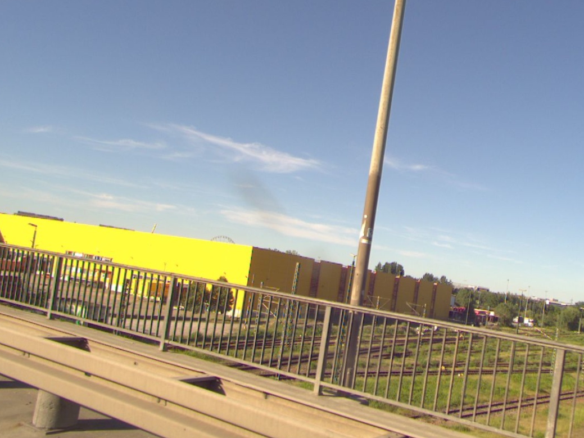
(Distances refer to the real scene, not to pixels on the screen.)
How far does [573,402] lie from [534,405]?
9.12 m

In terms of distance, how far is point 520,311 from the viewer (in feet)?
243

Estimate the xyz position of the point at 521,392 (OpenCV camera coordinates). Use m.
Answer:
(27.01, 19.51, 60.88)

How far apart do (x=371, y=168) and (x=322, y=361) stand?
5952cm

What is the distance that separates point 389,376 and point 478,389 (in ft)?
33.4

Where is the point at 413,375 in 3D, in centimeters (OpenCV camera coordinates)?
(1446, 1785, 6345)

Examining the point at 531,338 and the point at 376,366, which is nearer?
the point at 531,338

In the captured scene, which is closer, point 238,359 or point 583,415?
point 583,415

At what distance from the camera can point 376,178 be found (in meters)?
6.23

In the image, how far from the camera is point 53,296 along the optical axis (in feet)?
29.5

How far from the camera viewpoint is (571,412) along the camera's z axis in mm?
53022

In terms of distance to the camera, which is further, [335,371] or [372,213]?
[335,371]

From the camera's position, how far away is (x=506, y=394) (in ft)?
195

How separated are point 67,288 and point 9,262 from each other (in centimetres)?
172

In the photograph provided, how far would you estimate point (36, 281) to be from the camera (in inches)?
371

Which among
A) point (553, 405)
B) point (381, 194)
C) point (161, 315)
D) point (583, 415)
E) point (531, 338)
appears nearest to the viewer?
point (531, 338)

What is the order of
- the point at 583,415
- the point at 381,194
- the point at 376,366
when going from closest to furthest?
the point at 381,194, the point at 583,415, the point at 376,366

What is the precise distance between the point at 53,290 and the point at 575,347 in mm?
7551

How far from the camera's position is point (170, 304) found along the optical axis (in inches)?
294

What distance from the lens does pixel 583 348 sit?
14.1 ft

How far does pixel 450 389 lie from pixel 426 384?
266 centimetres

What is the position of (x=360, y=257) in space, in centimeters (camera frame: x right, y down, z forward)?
(77, 41, 619)

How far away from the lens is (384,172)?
20.9 feet
